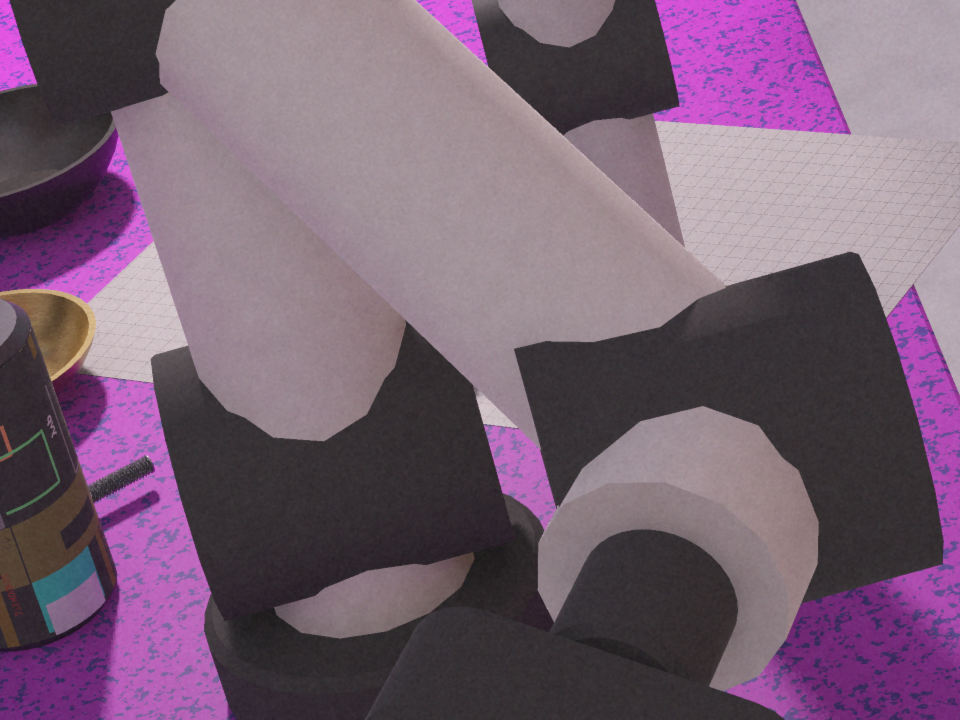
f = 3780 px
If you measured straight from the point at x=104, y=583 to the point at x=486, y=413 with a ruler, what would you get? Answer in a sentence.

The point at x=486, y=413 lies at a distance from the point at x=104, y=583 of about 0.17 metres.

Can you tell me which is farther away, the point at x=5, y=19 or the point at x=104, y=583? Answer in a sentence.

Ranking the point at x=5, y=19 and the point at x=104, y=583 by depth, the farther comes out as the point at x=5, y=19.

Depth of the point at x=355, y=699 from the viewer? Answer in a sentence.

The camera is separated from the point at x=355, y=699 by 1.29 metres.

